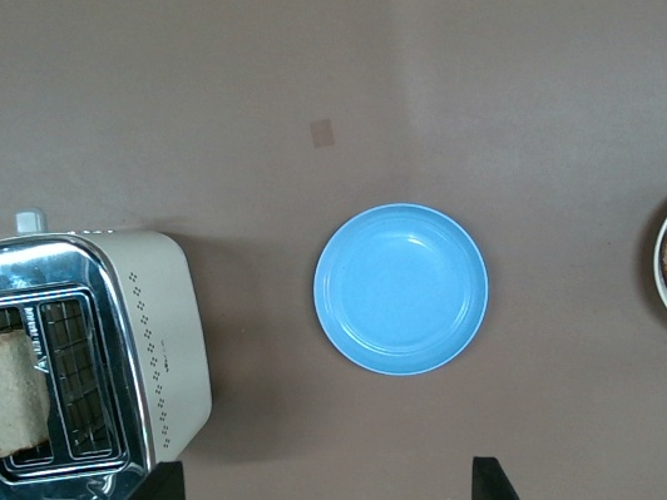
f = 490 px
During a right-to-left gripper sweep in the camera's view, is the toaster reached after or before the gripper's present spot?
after
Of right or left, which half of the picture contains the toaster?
left
